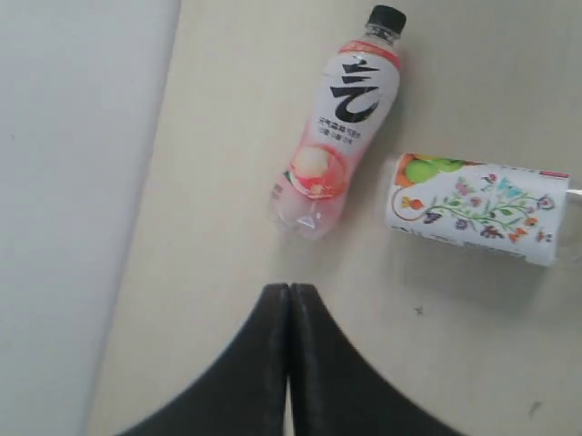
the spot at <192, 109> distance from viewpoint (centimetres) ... 54.8
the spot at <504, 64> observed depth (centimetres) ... 35.7
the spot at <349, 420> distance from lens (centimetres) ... 6.2
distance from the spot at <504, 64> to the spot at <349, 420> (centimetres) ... 36.3
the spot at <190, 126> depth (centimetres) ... 54.8
